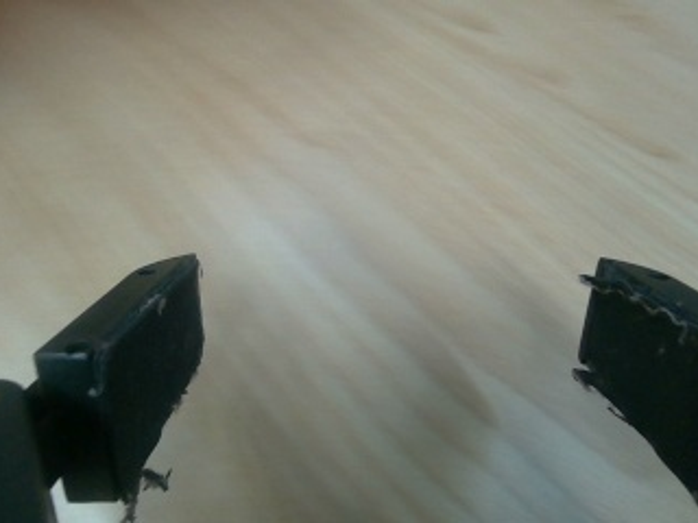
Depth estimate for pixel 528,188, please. Roughly 155 mm.
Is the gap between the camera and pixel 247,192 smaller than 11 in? Yes.
